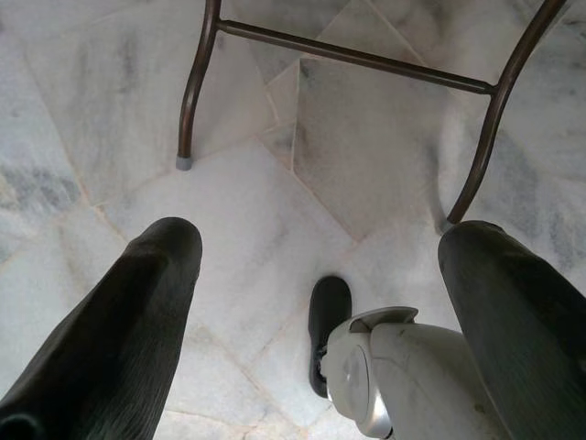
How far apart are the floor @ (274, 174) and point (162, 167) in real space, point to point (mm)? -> 190 millimeters
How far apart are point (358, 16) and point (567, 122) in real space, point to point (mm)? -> 410 millimeters
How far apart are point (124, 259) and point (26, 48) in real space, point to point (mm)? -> 782 millimeters
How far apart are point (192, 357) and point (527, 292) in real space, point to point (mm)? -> 614 millimeters
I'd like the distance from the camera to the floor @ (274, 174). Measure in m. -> 0.629 meters
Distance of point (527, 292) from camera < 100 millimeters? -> Yes
